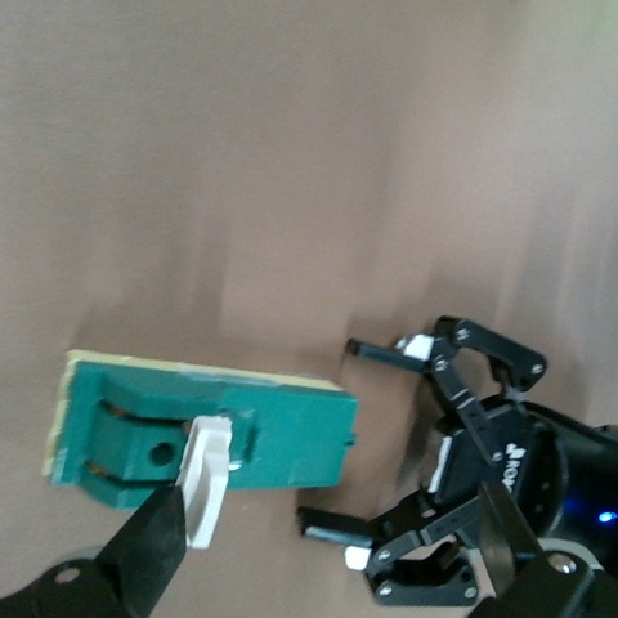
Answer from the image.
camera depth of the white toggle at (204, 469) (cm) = 15
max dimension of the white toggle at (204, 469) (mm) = 38
